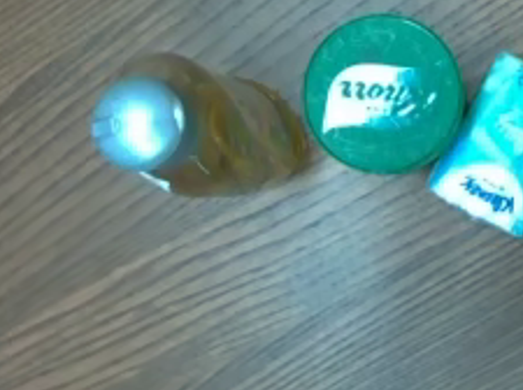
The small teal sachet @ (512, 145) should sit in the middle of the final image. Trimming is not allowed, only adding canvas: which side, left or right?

right

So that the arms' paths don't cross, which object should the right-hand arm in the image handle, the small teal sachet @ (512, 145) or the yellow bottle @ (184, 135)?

the small teal sachet

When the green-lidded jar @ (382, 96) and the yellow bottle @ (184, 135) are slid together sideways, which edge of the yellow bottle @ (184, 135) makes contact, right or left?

right

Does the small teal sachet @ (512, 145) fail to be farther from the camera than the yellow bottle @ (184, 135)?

no

